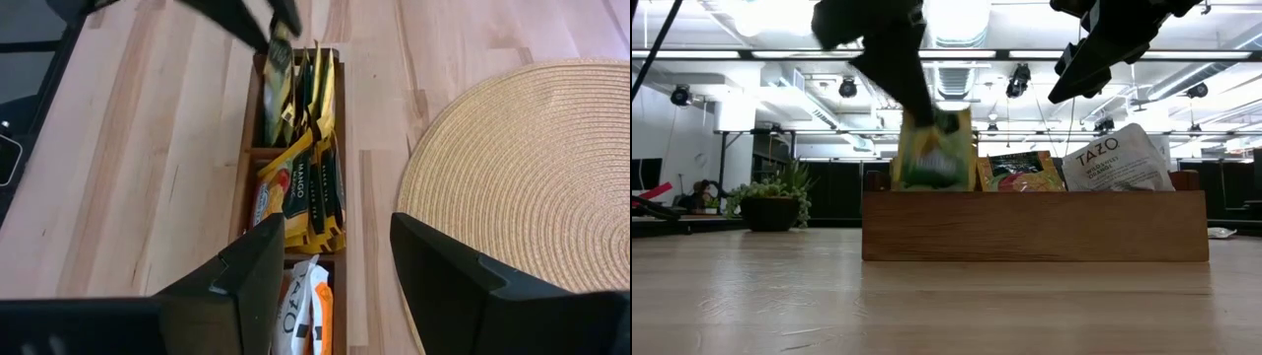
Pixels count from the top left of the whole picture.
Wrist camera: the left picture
the tray located at (249, 148) lateral displacement relative to the gripper: left 2.2 inches
the tea located at (305, 192) lateral displacement relative to the gripper: left 0.6 inches
the tray located at (249, 148) depth along approach from the jaw tips: 4.8 inches
forward gripper travel left to the tea located at (305, 192): 3.0 inches
